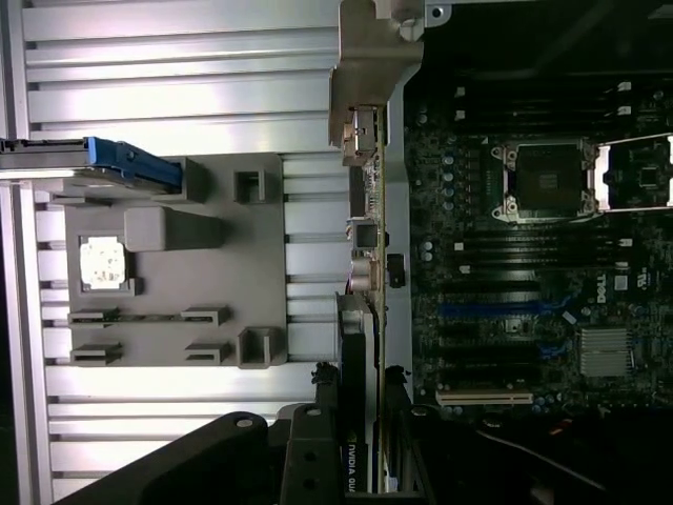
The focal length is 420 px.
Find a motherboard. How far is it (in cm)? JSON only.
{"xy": [541, 199], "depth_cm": 37.8}
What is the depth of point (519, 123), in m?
0.375
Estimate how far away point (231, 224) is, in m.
0.406
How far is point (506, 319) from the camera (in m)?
0.386
